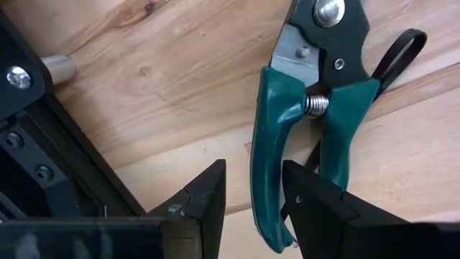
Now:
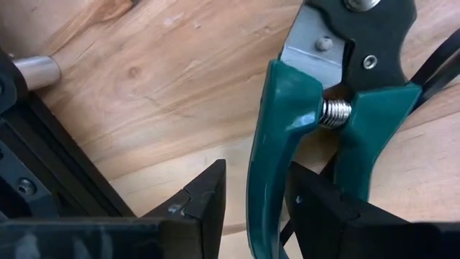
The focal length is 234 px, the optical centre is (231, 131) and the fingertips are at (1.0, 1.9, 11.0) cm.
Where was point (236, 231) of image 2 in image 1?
[240, 209]
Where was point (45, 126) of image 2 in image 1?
[59, 119]
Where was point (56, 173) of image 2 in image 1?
[71, 161]
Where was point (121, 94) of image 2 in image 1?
[132, 90]
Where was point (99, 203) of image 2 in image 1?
[107, 190]
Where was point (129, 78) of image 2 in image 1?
[139, 76]
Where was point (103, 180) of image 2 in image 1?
[109, 170]
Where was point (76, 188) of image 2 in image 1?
[88, 175]
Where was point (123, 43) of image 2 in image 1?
[136, 46]
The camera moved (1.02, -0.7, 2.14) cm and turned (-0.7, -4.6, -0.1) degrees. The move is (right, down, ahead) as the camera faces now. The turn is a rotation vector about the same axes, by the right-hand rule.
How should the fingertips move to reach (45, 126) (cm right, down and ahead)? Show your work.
Same point in image 1: (59, 119)
Lens distortion: small
Corrected for the turn = (59, 119) rotated by (0.7, 4.6, 0.1) degrees = (86, 117)
Parallax in x = 86 − 45 = 41 px
Pixels from centre = 86 − 231 = -145 px
Depth = (focal length × move right − pixels from centre × move ahead) / parallax = (234 × 1.02 − (-145) × 2.14) / 41 = (238.68 − (-310.3)) / 41 = 548.98 / 41 = 13.4 cm
Right of the camera ≈ -10.8 cm
Down from the camera ≈ -0.2 cm
From the fingertips = (right, down, depth) − fingertips = (-10.8, -0.2, 13.4) − (1.0, 1.9, 11.0) = (-11.8, -2.1, 2.4) cm
Between the fingers? no
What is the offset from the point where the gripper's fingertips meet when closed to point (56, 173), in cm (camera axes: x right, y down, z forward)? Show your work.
Same point in image 1: (71, 161)
Lens distortion: small
Corrected for the turn = (71, 161) rotated by (0.7, 4.6, 0.1) degrees = (97, 156)
Parallax in x = 97 − 56 = 41 px
Pixels from centre = 97 − 231 = -134 px
Depth = (focal length × move right − pixels from centre × move ahead) / parallax = (234 × 1.02 − (-134) × 2.14) / 41 = (238.68 − (-286.76)) / 41 = 525.44 / 41 = 12.8 cm
Right of the camera ≈ -9.8 cm
Down from the camera ≈ 2.4 cm
From the fingertips = (right, down, depth) − fingertips = (-9.8, 2.4, 12.8) − (1.0, 1.9, 11.0) = (-10.8, 0.5, 1.8) cm
Between the fingers? no
